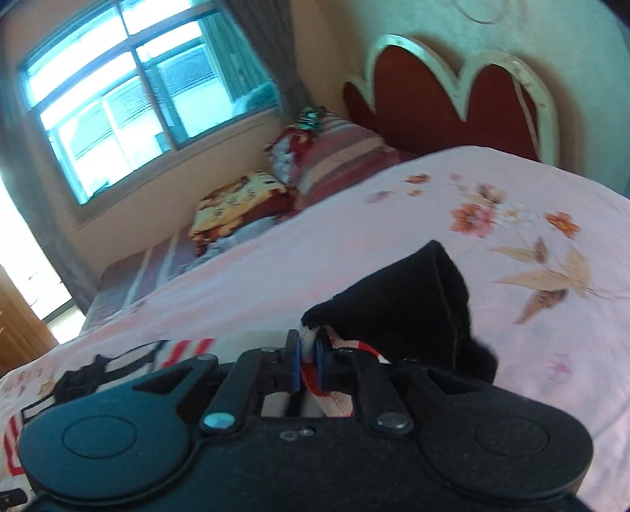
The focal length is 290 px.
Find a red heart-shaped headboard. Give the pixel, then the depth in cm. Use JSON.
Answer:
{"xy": [452, 106], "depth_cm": 86.8}

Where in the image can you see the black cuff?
(414, 315)

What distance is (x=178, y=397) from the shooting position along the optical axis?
2.50 inches

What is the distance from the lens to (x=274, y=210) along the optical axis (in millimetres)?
1228

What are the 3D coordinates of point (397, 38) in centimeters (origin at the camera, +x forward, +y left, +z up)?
(89.2, -36.0, 94.6)

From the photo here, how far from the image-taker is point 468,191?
1.210 ft

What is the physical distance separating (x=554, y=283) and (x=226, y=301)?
380mm

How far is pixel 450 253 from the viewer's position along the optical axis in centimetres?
29.3

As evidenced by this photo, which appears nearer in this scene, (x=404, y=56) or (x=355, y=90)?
(x=404, y=56)

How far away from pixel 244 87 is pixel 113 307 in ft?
6.781

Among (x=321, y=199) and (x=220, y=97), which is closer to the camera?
(x=321, y=199)

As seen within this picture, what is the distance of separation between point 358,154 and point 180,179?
44.14 inches

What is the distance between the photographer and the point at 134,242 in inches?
66.22

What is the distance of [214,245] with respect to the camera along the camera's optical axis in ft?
3.396

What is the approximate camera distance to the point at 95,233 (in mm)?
1578

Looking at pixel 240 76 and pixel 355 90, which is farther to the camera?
pixel 240 76

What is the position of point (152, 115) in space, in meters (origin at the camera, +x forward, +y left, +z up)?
(1.593, 1.069, 1.038)

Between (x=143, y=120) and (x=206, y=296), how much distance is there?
1881mm

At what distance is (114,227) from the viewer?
1.607 metres
